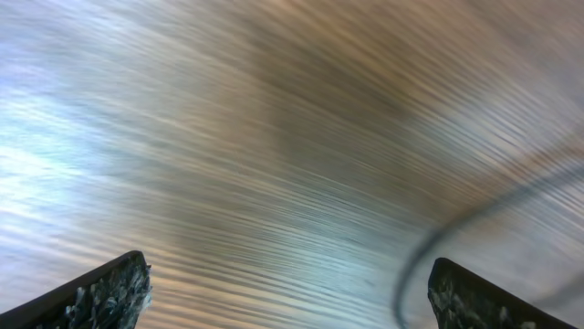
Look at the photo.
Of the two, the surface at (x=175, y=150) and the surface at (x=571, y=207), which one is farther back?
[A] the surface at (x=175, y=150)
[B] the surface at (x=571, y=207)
[B]
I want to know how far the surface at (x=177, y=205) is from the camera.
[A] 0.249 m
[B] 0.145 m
[B]
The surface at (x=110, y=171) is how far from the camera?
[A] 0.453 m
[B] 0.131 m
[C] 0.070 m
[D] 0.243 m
[B]
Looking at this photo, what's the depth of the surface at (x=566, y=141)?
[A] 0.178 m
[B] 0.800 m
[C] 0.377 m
[A]
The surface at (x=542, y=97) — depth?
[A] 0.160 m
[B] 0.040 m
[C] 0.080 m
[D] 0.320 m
[A]
